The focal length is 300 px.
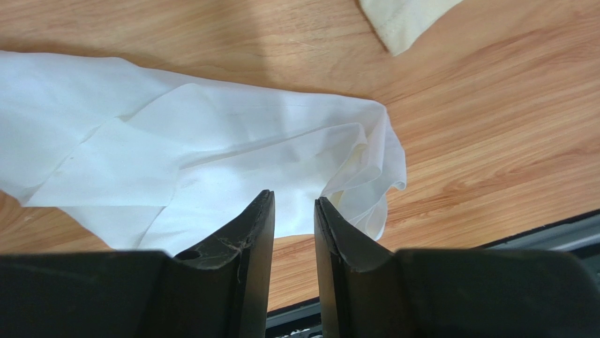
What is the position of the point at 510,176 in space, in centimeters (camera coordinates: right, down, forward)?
(15.3, 0.6, 21.3)

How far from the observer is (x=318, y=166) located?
0.17 meters

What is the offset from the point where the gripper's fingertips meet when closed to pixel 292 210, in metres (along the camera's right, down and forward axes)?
(-0.002, 0.009, 0.037)

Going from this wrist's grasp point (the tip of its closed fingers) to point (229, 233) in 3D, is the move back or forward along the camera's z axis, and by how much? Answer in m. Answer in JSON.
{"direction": "back", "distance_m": 0.054}

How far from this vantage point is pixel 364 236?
93 millimetres

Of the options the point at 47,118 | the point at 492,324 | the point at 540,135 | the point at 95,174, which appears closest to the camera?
the point at 492,324

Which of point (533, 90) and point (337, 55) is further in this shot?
point (533, 90)

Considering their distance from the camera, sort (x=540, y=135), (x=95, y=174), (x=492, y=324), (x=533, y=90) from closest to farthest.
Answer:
(x=492, y=324), (x=95, y=174), (x=533, y=90), (x=540, y=135)

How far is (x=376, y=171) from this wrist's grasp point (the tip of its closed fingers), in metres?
0.04

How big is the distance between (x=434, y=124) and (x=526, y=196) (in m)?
0.12

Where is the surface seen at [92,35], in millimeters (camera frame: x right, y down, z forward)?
(-83, -54, 122)

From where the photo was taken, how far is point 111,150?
145 mm

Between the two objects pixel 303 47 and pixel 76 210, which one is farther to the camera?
pixel 76 210

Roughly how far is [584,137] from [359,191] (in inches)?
6.80

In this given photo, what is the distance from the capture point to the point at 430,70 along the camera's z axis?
0.519 ft

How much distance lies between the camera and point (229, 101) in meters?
0.14

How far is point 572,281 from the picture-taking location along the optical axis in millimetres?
32

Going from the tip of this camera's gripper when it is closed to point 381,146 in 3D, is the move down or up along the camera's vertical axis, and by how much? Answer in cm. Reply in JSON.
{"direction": "up", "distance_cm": 2.8}

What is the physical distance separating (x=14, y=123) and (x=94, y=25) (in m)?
0.05

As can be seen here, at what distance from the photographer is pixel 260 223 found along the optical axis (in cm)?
10.5

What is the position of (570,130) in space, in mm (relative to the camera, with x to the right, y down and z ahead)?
(183, -25, 200)

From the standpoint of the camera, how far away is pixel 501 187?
217 millimetres

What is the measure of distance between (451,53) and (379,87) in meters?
0.04

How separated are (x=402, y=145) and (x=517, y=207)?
0.421ft

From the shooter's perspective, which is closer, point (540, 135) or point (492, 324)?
point (492, 324)

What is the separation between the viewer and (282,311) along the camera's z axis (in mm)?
253

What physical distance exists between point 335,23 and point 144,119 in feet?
0.32
